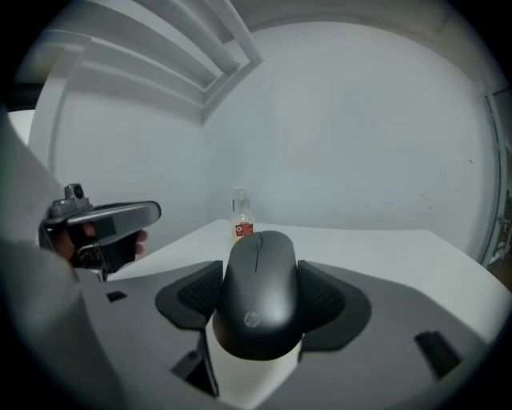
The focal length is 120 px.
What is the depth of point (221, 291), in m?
0.080
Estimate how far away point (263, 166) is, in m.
0.746
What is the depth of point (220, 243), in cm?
43.2
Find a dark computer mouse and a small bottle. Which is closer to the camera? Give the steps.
Dark computer mouse: at (257, 315), depth ≈ 5.5 cm
Small bottle: at (242, 218), depth ≈ 28.5 cm
Compare the depths: 5.5 < 28.5
Answer: dark computer mouse
